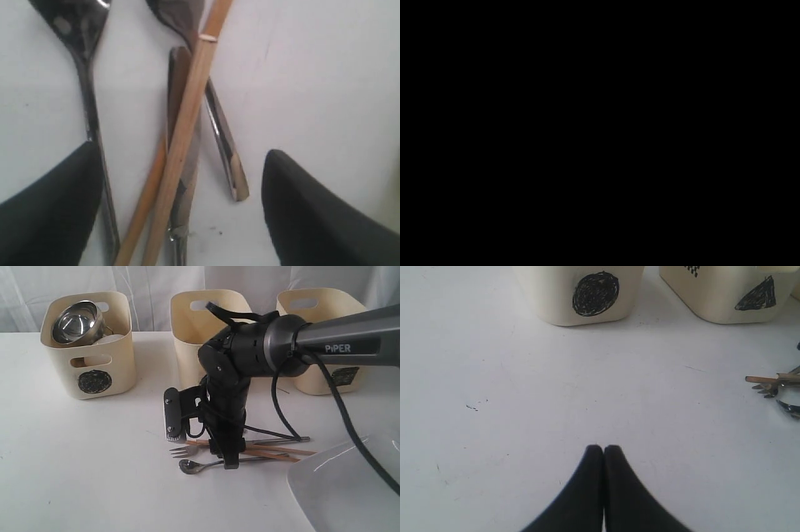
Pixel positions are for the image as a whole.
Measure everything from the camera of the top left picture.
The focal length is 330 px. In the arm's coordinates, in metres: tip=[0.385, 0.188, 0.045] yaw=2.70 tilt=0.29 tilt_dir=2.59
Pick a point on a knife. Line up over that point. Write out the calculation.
Knife: at (179, 80)
Where the gripper would land: (164, 142)
Error right in the picture: about 0.006 m
Error up in the picture: about 0.029 m
Picture right, in the arm's axes = (cos(yaw), sin(yaw)) = (cos(2.70), sin(2.70)) = (-0.904, 0.427)
Picture up, in the arm's axes = (-sin(yaw), cos(yaw)) = (-0.427, -0.904)
Move = error right * picture right + error up * picture up = 0.006 * (-0.904, 0.427) + 0.029 * (-0.427, -0.904) = (-0.018, -0.024) m
Target = tip + move = (0.385, 0.188) + (-0.018, -0.024) = (0.367, 0.164) m
Length of the move = sqrt((-0.018)^2 + (-0.024)^2) = 0.030 m
Lined up before moving (within 0.02 m)? 0.030 >= 0.02, so no
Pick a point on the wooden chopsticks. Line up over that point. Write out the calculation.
Wooden chopsticks: at (194, 101)
Where the gripper would land: (164, 142)
Error right in the picture: about 0.012 m
Error up in the picture: about 0.021 m
Picture right, in the arm's axes = (cos(yaw), sin(yaw)) = (cos(2.70), sin(2.70)) = (-0.904, 0.427)
Picture up, in the arm's axes = (-sin(yaw), cos(yaw)) = (-0.427, -0.904)
Move = error right * picture right + error up * picture up = 0.012 * (-0.904, 0.427) + 0.021 * (-0.427, -0.904) = (-0.020, -0.014) m
Target = tip + move = (0.385, 0.188) + (-0.020, -0.014) = (0.365, 0.174) m
Length of the move = sqrt((-0.020)^2 + (-0.014)^2) = 0.024 m
Lined up before moving (within 0.02 m)? 0.024 >= 0.02, so no
